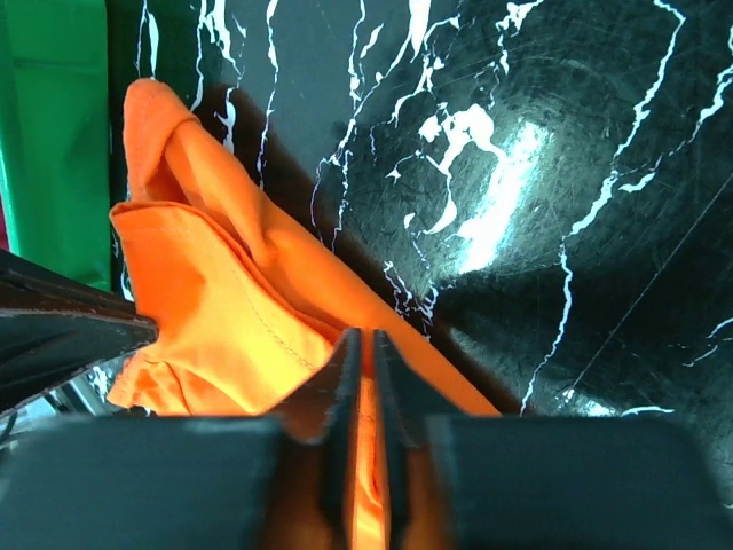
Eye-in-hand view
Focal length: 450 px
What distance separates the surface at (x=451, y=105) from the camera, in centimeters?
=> 13.3 centimeters
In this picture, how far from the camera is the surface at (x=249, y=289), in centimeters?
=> 17.4 centimeters
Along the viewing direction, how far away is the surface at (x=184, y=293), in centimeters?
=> 21.4 centimeters
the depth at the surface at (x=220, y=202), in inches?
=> 7.1 inches
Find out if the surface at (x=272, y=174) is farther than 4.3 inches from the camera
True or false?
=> true
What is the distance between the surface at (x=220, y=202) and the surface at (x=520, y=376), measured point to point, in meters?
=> 0.131 meters
